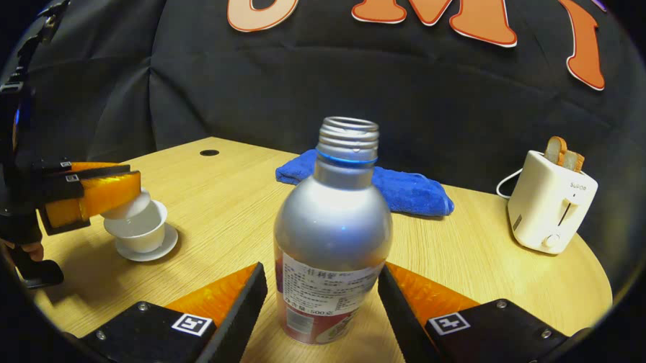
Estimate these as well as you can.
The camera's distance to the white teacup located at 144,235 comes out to eighteen centimetres.
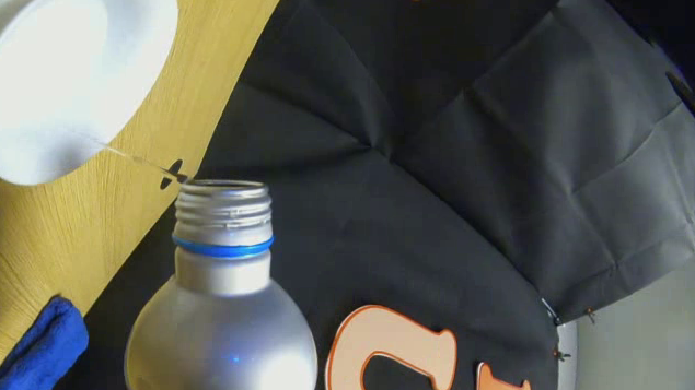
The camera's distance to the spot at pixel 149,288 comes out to forty-one centimetres.
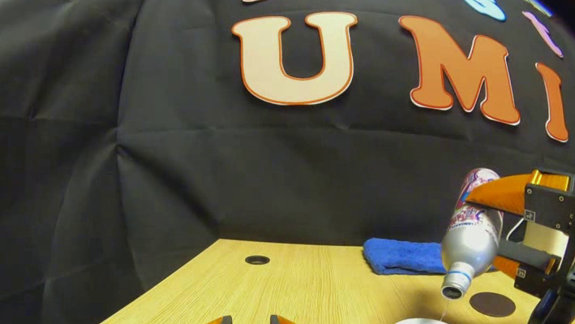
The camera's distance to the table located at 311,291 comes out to forty centimetres.
